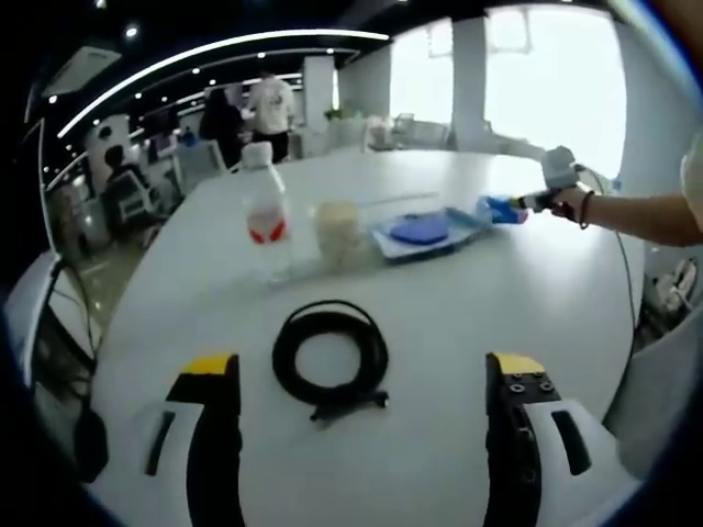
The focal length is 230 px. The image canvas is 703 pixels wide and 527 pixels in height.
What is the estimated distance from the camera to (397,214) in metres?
0.457

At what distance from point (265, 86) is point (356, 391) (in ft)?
8.788

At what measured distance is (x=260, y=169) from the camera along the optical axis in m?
0.223

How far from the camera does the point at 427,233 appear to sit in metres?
0.373

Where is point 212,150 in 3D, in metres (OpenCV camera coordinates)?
(-1.319, -0.954, 1.604)

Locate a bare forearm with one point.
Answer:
(648, 214)

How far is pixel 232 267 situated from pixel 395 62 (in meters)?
4.639

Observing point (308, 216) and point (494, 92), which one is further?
point (494, 92)

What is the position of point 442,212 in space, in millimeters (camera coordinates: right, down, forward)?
(161, -91, 438)

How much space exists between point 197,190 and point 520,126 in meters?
2.740

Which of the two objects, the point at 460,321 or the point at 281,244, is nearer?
the point at 460,321

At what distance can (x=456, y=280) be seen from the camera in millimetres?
293

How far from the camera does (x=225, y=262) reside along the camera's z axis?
0.331 m

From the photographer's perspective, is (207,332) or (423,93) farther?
(423,93)

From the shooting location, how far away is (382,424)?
15.1 cm

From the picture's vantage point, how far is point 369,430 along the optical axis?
0.481 feet

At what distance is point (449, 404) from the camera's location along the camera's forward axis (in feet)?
0.525

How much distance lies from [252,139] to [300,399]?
2.706 meters
